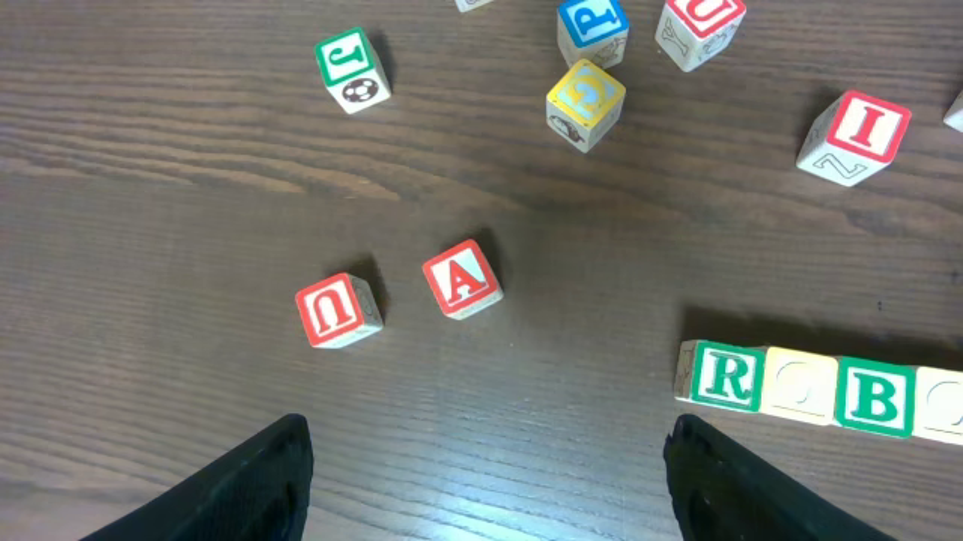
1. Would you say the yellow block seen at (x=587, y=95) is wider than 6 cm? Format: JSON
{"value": false}
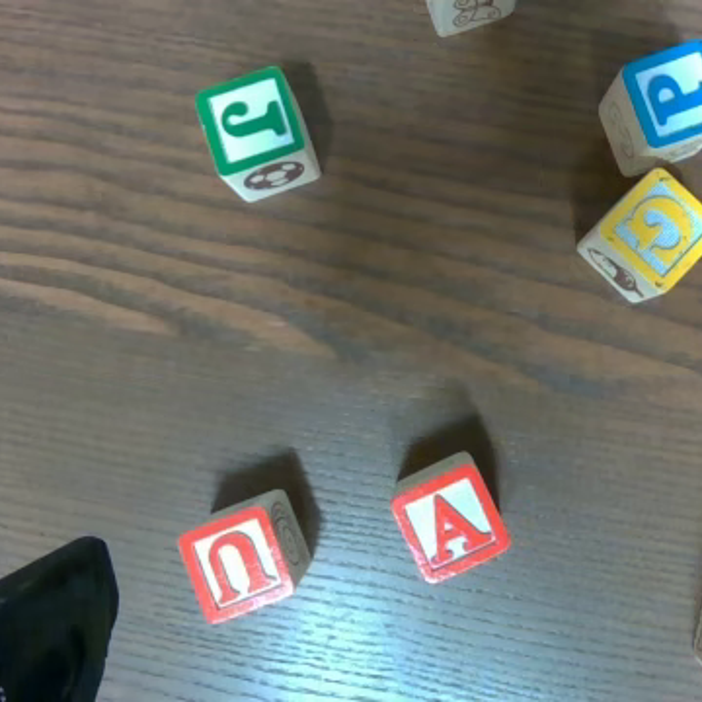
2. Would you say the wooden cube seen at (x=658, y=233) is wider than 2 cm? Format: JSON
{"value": true}
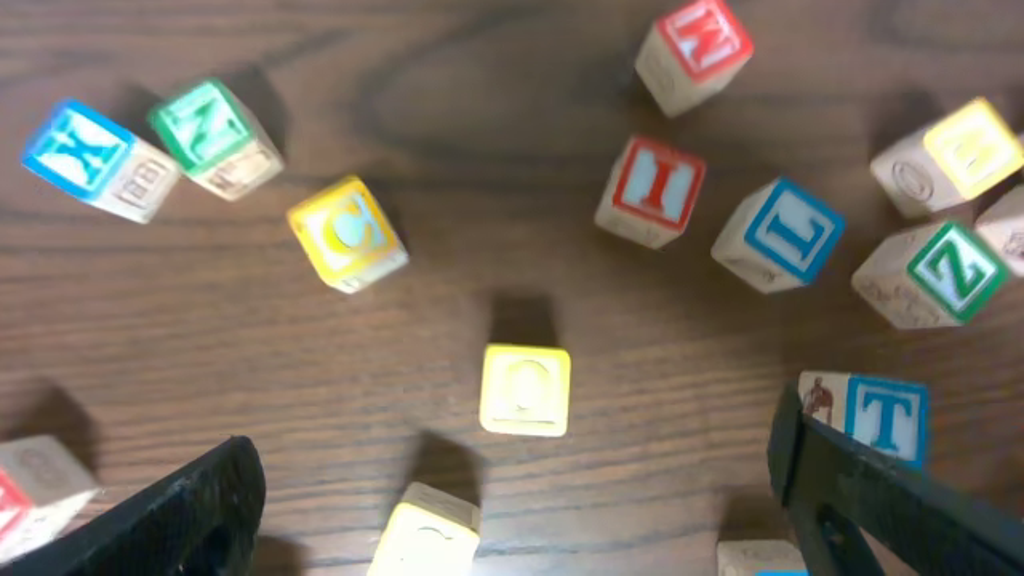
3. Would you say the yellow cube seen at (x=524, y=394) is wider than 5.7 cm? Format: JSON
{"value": false}
